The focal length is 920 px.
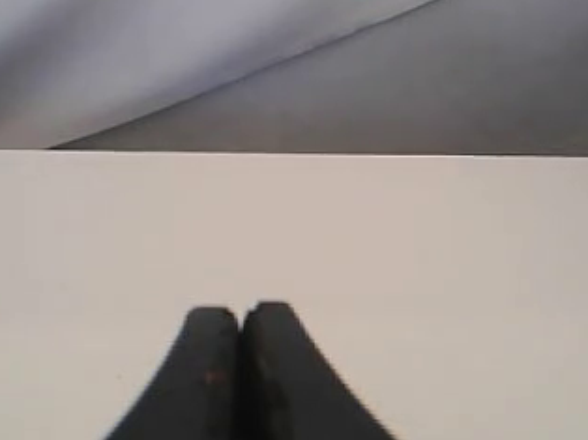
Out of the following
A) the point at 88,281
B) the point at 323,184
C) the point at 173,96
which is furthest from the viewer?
the point at 173,96

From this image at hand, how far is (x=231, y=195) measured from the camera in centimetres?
64.9

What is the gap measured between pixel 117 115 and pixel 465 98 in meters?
0.385

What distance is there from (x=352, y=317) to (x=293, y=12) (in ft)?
1.596

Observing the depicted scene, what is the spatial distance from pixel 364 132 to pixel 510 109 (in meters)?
0.169

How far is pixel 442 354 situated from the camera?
502mm

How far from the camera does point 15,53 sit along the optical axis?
88.4 centimetres

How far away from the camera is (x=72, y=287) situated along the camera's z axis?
52.8cm

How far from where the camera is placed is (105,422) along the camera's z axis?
0.432 m

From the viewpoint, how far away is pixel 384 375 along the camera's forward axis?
0.483 metres

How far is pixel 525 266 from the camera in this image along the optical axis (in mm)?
595

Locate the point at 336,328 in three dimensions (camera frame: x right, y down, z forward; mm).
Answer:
(23, 60, 516)

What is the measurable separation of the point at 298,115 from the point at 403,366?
543mm

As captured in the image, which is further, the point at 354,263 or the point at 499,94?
the point at 499,94

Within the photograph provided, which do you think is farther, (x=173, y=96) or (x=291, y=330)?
(x=173, y=96)

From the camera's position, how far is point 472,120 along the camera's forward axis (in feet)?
3.449

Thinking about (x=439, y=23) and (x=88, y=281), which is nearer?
(x=88, y=281)

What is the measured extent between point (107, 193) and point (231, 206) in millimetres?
87

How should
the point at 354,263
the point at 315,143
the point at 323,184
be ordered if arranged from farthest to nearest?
1. the point at 315,143
2. the point at 323,184
3. the point at 354,263

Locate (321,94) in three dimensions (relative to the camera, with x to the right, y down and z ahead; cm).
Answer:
(2.9, -13.5, 99.0)

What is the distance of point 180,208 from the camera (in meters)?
0.625

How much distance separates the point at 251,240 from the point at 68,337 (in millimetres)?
151

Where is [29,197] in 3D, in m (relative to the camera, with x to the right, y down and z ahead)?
(-0.181, -0.015, 0.621)
